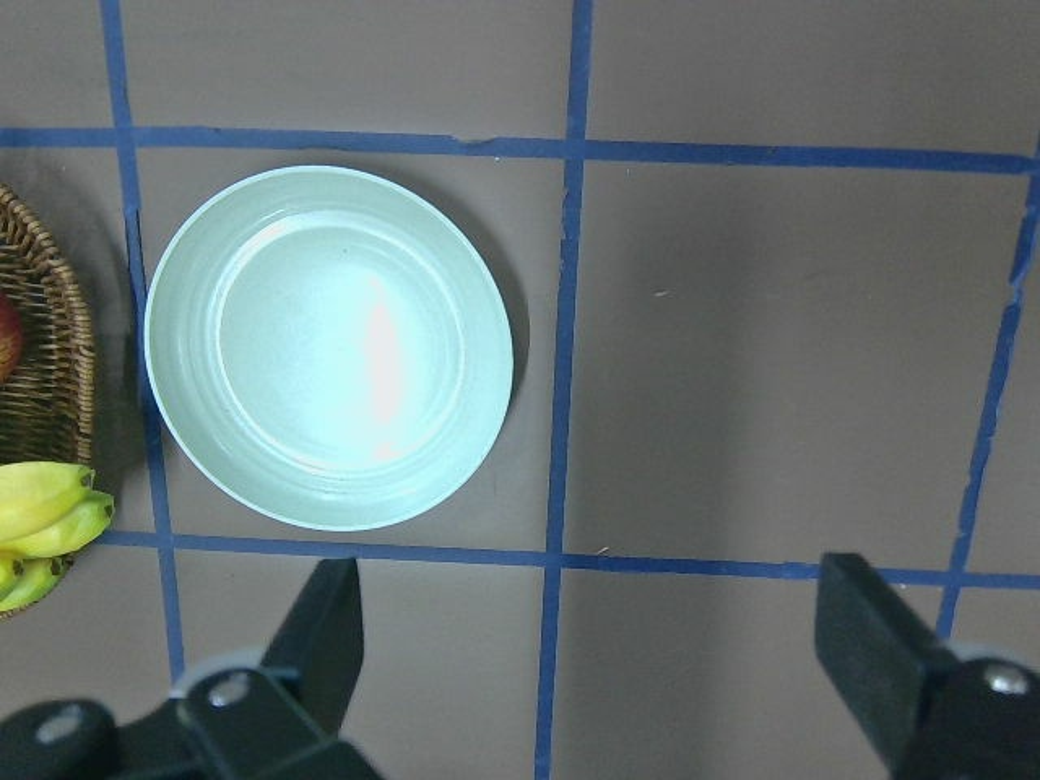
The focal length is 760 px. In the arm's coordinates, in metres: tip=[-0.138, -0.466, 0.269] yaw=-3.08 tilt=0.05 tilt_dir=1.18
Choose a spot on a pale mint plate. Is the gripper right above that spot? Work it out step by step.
Pale mint plate: pixel (330, 348)
Where the gripper would land: (576, 336)
Gap right in the picture ≈ -0.135 m
Gap up in the picture ≈ -0.005 m
Picture right, in the arm's axes = (cos(yaw), sin(yaw)) = (cos(-3.08), sin(-3.08)) = (-0.998, -0.062)
Picture up, in the arm's axes = (-sin(yaw), cos(yaw)) = (0.062, -0.998)
Move = gap right × picture right + gap up × picture up = -0.135 × (-0.998, -0.062) + (-0.005) × (0.062, -0.998) = (0.134, 0.013) m
New position = tip + move = (-0.138, -0.466) + (0.134, 0.013) = (-0.004, -0.453) m
Length of the move = √(0.134² + 0.013²) = 0.135 m
Lined up (within 0.02 m)? 0.135 ≥ 0.02, so no
